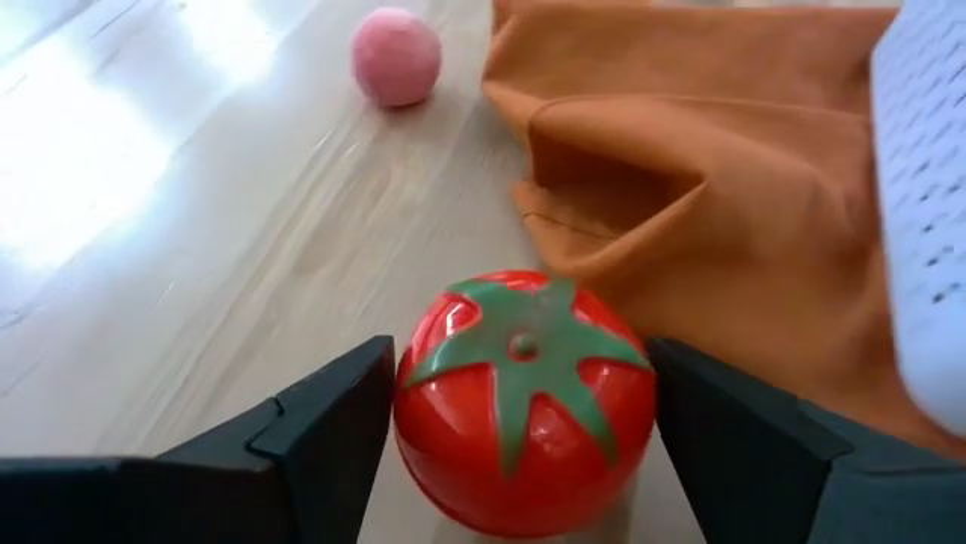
Input: First claim: the red toy tomato at (524, 378) is nearer the camera than the pink ball. Second claim: the pink ball is nearer the camera than the red toy tomato at (524, 378). Which is true, the second claim or the first claim?
Output: The first claim
Input: In the camera's view, would moving the gripper a little to the left bring it sideways nearer to the pink ball?
Output: Yes
Input: Calling sorted(objects, key=lambda o: o.y) on pixel coordinates with y pointing down, which is first, the red toy tomato at (524, 378) or the pink ball?
Output: The pink ball
Input: Without any mirroring error, which side of the gripper does the pink ball show up on in the camera image, right or left?
Output: Left
